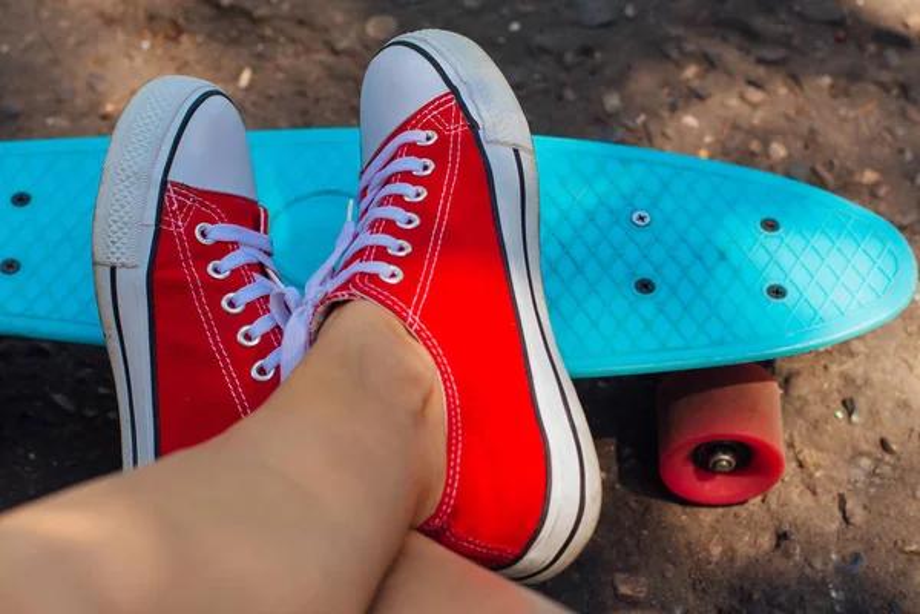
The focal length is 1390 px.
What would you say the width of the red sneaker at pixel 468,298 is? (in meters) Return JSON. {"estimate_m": 0.102}
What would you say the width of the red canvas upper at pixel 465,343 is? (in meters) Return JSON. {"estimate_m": 0.082}
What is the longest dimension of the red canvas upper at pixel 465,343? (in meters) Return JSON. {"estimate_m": 0.191}
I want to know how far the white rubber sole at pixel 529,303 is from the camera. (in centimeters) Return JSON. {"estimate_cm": 61.8}
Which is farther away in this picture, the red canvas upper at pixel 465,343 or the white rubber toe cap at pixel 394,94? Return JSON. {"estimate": "white rubber toe cap"}
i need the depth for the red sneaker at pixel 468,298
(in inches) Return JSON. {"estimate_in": 23.3}
